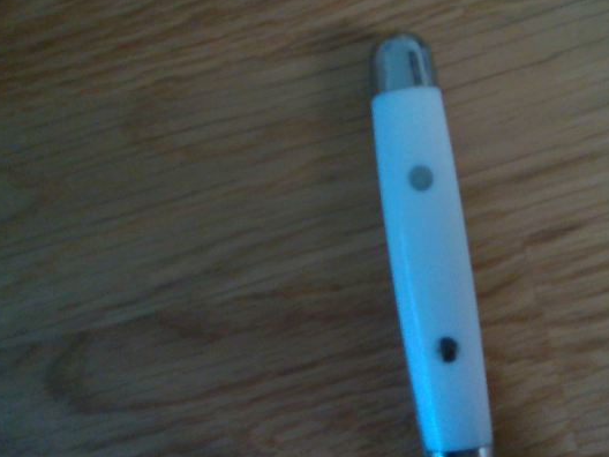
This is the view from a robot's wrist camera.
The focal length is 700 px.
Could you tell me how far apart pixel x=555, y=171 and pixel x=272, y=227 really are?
approximately 2.5 inches

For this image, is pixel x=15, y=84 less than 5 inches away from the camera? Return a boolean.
false

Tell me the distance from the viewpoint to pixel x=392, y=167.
approximately 5.6 inches

